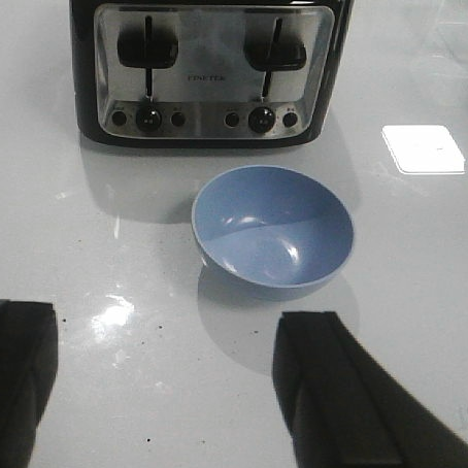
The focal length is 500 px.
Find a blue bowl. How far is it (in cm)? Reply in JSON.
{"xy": [272, 231], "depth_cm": 47.4}
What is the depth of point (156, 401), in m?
0.371
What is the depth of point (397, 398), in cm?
8.4
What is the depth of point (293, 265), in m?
0.455
